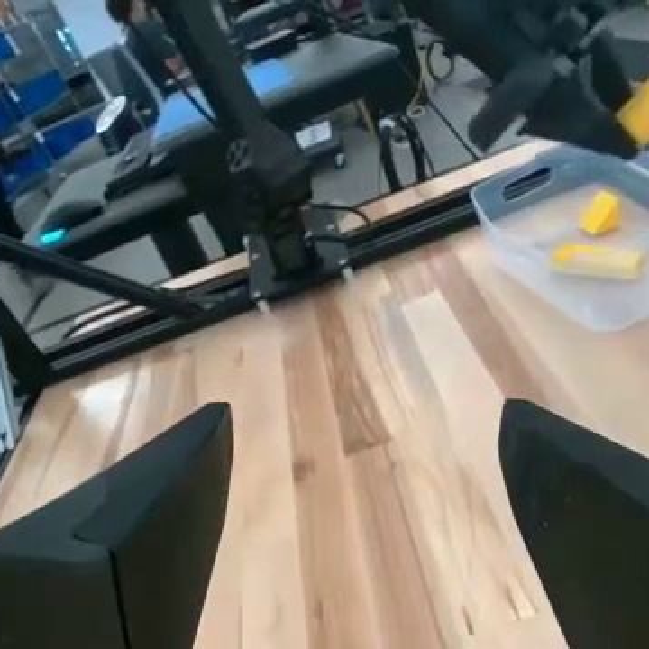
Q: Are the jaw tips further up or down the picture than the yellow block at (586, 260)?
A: Down
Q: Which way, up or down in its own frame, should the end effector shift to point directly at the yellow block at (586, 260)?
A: Down
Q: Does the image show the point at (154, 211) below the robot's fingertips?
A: No
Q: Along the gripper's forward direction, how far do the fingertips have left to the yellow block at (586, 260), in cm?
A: ~36.7 cm
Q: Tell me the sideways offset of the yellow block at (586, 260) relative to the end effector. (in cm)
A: Right by 21.1 cm
